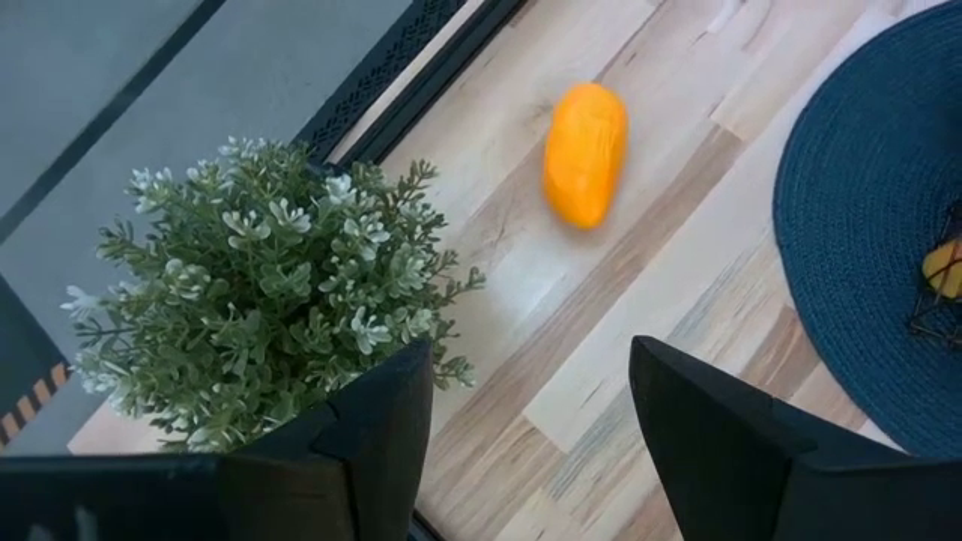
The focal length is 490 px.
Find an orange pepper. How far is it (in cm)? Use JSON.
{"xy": [589, 120], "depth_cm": 34.8}
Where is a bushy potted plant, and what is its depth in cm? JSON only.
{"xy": [289, 268], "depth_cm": 20.4}
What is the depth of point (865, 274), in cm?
34.1
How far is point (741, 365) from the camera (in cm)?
34.4
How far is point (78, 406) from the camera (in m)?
1.40
